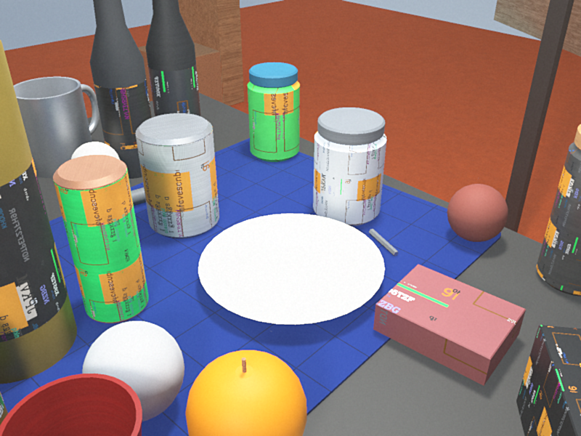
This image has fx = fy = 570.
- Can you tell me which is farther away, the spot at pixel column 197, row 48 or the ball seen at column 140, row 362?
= spot at pixel column 197, row 48
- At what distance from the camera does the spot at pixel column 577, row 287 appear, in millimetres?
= 501
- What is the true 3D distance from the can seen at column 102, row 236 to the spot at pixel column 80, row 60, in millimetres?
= 4254
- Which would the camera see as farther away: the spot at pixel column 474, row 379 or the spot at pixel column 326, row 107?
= spot at pixel column 326, row 107
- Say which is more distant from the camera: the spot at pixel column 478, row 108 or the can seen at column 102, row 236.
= spot at pixel column 478, row 108
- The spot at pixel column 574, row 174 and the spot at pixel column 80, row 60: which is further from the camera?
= spot at pixel column 80, row 60
